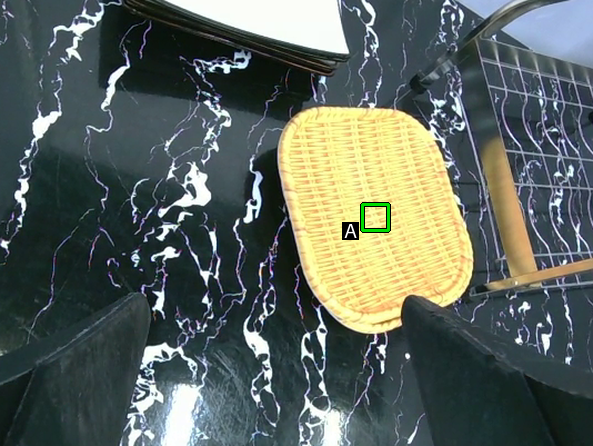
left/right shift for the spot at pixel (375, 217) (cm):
8.9 right
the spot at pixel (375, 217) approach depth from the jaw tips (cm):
21.3
